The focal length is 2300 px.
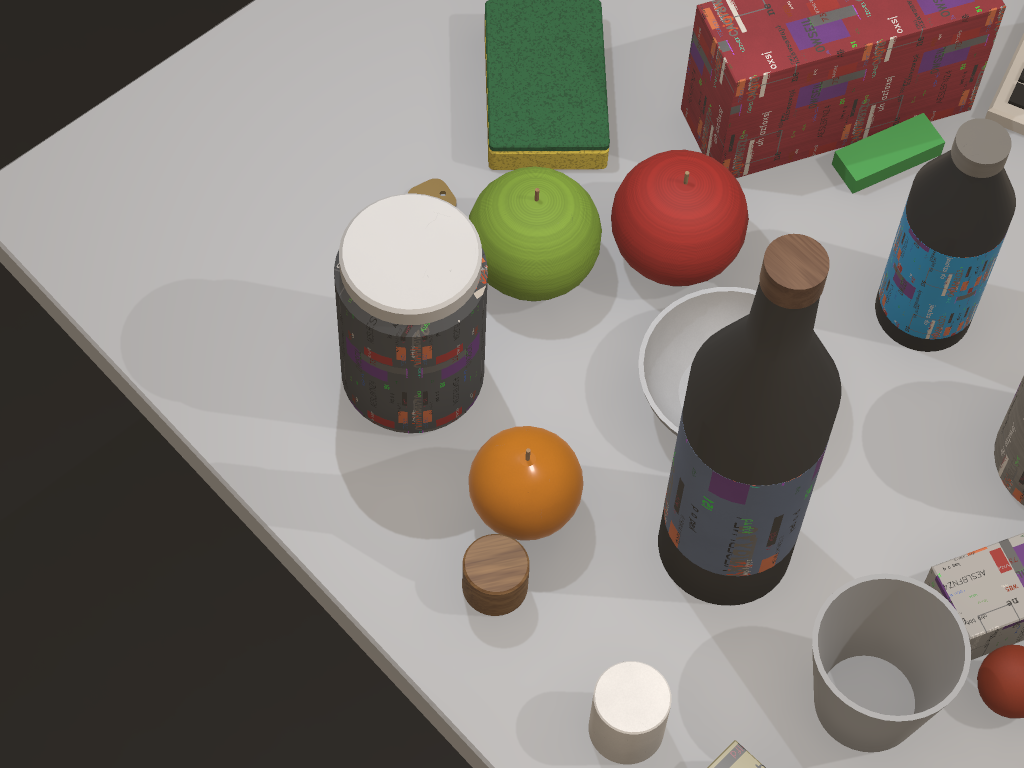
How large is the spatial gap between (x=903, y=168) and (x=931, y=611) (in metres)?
0.333

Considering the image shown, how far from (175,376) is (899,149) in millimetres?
466

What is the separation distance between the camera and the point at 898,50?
4.485 feet

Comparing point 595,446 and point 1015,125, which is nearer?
point 595,446

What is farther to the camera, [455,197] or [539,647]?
[455,197]

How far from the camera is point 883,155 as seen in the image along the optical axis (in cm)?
142.3

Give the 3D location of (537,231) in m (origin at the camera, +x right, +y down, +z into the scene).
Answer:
(0.015, -0.088, 1.323)

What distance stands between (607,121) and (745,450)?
351mm

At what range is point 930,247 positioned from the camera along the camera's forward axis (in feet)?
4.207

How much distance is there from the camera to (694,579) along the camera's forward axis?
127.2 centimetres

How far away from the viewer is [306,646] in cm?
207.1

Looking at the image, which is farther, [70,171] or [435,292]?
[70,171]

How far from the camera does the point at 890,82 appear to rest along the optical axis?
4.577 ft

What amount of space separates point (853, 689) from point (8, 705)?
1.007 meters

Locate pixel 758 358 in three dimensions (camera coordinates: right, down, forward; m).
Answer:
(0.117, -0.012, 1.094)

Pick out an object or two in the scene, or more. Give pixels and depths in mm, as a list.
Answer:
- jar (411, 312): 1218 mm
- cylinder (629, 712): 1205 mm

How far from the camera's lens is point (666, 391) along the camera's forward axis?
134.3 cm

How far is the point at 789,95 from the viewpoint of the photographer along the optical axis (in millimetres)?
1367
